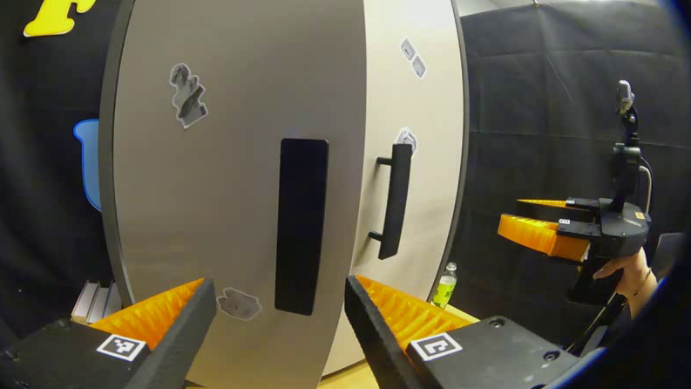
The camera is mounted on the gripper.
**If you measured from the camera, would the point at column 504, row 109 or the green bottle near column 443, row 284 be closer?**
the green bottle near column 443, row 284

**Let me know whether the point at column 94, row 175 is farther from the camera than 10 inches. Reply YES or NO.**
YES

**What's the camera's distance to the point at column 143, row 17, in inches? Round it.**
7 inches.

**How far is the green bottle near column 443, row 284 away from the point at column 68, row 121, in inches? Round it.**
49 inches

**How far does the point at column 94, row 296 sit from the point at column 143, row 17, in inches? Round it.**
Straight line: 24 inches.

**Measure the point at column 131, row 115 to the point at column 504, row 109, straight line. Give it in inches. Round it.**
Straight line: 49 inches.

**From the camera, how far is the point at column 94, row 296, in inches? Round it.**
It's 15 inches away.

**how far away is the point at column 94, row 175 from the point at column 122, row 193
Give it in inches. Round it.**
The distance is about 22 inches.

